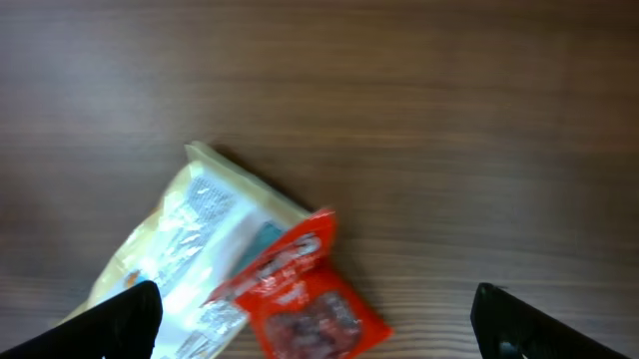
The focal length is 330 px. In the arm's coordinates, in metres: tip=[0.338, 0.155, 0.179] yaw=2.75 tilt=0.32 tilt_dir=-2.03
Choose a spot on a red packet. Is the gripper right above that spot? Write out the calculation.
Red packet: at (314, 320)
Where the gripper would land: (312, 193)
Gap right in the picture ~ 0.001 m
Gap up in the picture ~ -0.098 m
Picture right, in the arm's axes = (cos(yaw), sin(yaw)) = (cos(2.75), sin(2.75)) = (-0.924, 0.382)
Picture up, in the arm's axes = (-sin(yaw), cos(yaw)) = (-0.382, -0.924)
Move = gap right * picture right + gap up * picture up = 0.001 * (-0.924, 0.382) + (-0.098) * (-0.382, -0.924) = (0.037, 0.091) m
Goal = tip + move = (0.338, 0.155) + (0.037, 0.091) = (0.375, 0.246) m
Length of the move = sqrt(0.037**2 + 0.091**2) = 0.098 m
Lined up (within 0.02 m)? 0.098 >= 0.02, so no
